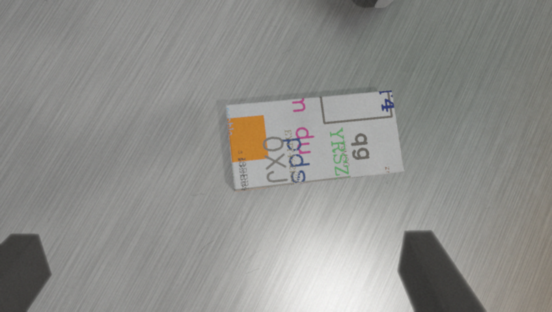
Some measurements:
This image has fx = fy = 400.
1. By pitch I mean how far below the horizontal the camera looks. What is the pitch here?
81 degrees.
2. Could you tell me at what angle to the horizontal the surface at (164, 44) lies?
0 degrees.
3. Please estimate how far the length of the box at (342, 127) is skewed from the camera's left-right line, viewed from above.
7 degrees.
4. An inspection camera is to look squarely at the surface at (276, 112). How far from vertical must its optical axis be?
0 degrees.
